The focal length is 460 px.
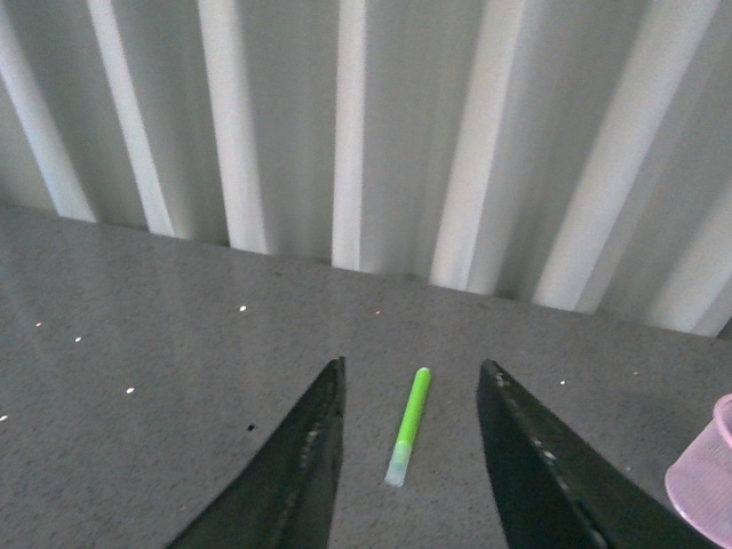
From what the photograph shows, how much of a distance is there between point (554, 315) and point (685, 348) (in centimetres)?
16.0

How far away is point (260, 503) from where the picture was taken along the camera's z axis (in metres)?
0.06

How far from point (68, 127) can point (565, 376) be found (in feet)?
2.40

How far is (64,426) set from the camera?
41.5cm

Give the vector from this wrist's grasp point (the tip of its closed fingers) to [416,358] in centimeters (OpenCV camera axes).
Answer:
(4.9, 6.6, 41.4)

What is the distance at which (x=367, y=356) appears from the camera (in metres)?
0.51

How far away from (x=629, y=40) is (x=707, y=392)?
15.12 inches

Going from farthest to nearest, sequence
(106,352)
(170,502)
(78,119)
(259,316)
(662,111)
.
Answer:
(78,119) > (259,316) > (106,352) > (662,111) > (170,502)

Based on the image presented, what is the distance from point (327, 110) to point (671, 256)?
18.52 inches

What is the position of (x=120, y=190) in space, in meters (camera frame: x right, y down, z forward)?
(-0.386, -0.143, 0.714)

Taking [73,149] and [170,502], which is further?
[73,149]

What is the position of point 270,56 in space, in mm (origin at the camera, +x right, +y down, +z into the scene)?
(-110, -260, 524)

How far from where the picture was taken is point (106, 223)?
0.74 metres

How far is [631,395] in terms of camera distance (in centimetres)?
49.2

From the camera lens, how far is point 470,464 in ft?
1.34

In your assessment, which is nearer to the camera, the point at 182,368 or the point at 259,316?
the point at 182,368

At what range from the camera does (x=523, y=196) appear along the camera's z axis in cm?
55.3

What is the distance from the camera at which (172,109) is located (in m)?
0.60

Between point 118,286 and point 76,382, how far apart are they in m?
0.17

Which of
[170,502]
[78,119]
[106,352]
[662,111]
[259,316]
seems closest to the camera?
[170,502]

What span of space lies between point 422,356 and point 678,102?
36.3 cm

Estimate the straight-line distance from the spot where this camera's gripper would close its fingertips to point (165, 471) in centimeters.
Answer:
36.2

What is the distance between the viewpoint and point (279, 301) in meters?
0.59

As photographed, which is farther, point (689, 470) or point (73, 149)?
point (73, 149)

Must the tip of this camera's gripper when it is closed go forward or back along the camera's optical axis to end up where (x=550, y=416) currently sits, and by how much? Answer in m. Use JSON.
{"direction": "back", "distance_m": 0.023}

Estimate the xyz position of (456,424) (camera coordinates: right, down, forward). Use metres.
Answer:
(0.089, 0.139, 0.442)

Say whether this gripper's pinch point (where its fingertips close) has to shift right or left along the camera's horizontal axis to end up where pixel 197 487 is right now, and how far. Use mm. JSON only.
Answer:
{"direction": "left", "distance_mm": 148}
